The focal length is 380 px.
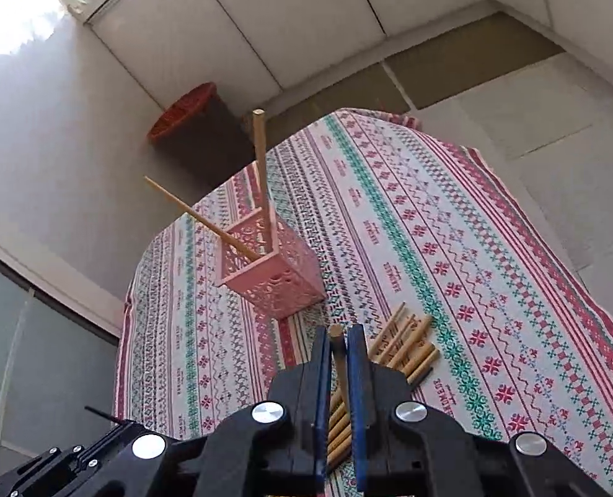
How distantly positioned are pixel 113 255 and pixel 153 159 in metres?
0.411

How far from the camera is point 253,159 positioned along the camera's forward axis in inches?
48.33

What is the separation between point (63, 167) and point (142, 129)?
1.324 ft

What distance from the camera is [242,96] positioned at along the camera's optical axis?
4.134 feet

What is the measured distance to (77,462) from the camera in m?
0.191

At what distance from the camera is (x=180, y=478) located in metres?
0.063

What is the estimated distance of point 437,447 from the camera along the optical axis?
0.208 feet

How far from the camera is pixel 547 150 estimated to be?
2.169 ft

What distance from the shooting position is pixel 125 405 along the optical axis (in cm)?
50.2

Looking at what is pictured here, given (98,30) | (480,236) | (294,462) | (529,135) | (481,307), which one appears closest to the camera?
(294,462)

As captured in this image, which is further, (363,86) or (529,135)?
(363,86)

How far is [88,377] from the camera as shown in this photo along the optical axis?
54.8 cm

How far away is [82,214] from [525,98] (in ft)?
3.582

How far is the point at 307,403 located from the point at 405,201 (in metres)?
0.386

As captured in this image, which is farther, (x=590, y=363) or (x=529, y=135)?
(x=529, y=135)

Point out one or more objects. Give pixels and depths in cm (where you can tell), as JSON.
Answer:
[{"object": "wooden chopstick", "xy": [340, 363]}, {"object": "pink perforated holder", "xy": [272, 279], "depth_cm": 38.7}]

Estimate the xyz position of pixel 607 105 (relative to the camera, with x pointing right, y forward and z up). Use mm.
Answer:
(677, 623, 330)

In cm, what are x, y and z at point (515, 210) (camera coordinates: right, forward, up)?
(22.6, 37.0, 4.1)
